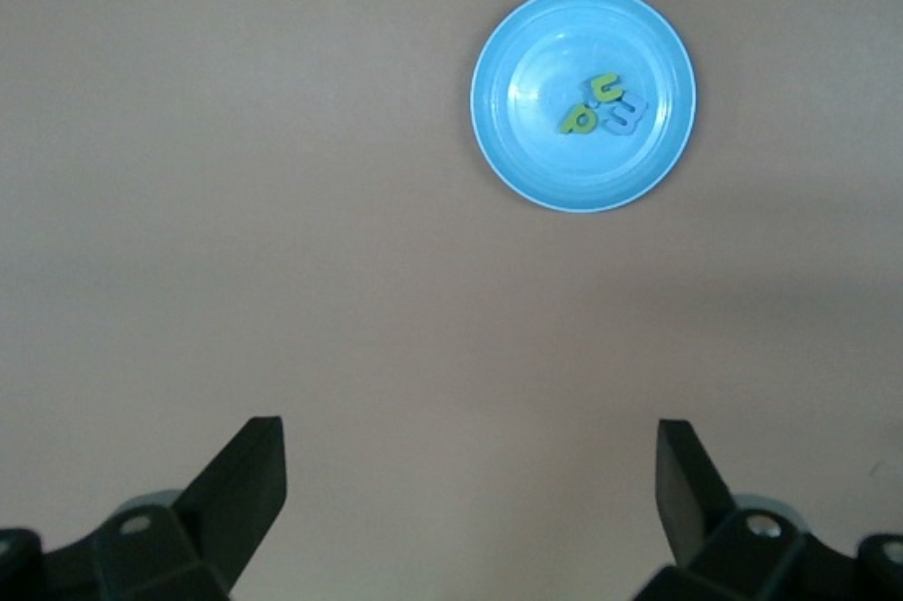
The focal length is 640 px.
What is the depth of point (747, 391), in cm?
61.5
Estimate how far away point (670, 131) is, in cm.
56.9
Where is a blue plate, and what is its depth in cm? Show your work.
Pixel: (582, 82)
Opposite edges: (471, 99), (694, 99)
Span in the image = 694 − 471 = 223 px
True span ≈ 19.9 cm
Distance from the camera = focal length × true span / span in the image = 640 × 19.9 / 223 = 57.1 cm
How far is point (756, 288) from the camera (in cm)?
60.0
